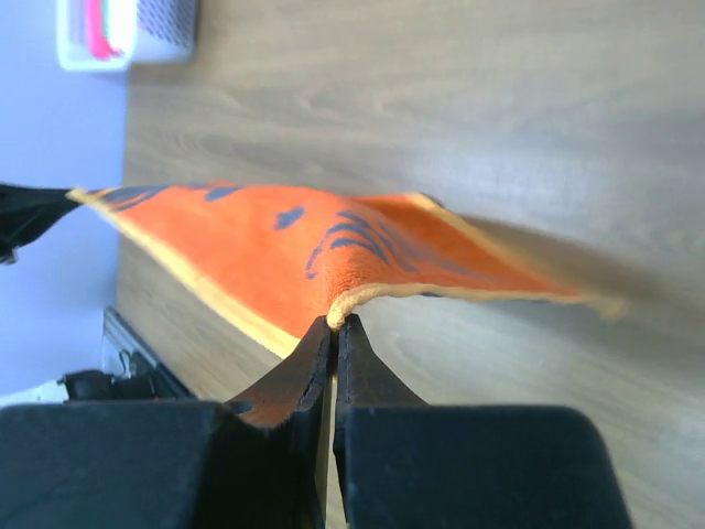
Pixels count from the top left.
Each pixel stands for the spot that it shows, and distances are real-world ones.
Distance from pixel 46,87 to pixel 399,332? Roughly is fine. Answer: ~808 mm
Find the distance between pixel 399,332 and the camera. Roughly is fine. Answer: ~400 mm
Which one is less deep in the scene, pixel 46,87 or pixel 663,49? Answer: pixel 663,49
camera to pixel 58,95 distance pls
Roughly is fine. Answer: ~796 mm
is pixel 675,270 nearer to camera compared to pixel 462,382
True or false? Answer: true
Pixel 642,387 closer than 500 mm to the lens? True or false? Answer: true
